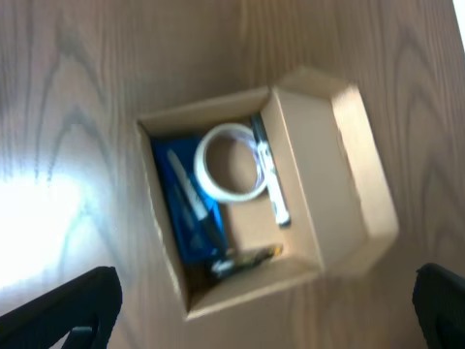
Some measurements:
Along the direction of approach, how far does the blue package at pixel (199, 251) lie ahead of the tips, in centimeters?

21.7 cm

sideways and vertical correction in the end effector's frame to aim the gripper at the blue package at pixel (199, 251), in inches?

left by 3.0 in, then down by 6.3 in

